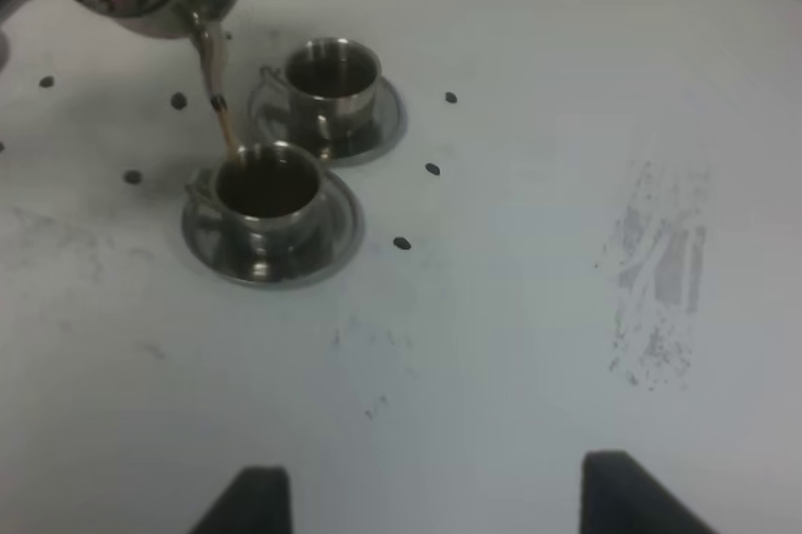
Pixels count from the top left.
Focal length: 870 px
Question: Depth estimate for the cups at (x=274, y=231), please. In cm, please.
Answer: In this image, the depth of the cups at (x=274, y=231) is roughly 43.6 centimeters.

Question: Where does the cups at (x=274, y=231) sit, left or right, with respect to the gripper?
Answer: From the hand's current position, the cups at (x=274, y=231) is to the left.

